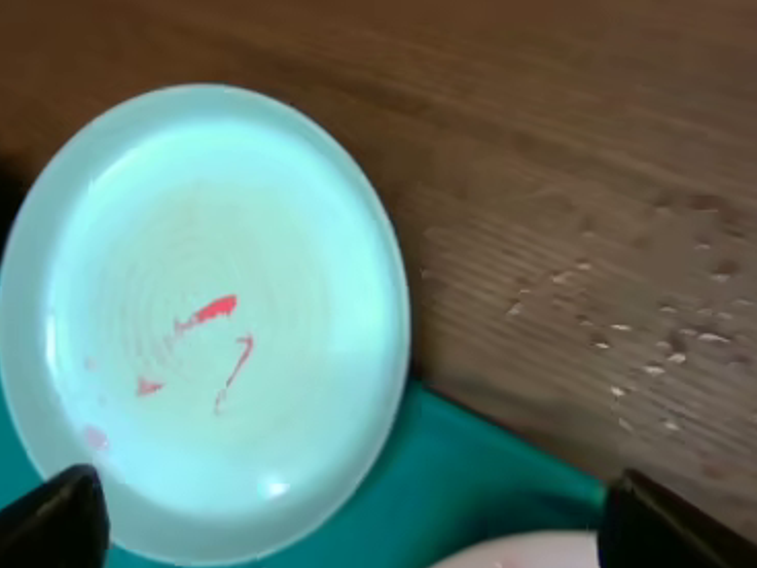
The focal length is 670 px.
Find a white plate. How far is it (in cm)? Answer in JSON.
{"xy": [202, 315], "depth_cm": 27.8}
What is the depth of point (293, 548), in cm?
26.4
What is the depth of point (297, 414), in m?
0.260
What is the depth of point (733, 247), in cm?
24.6
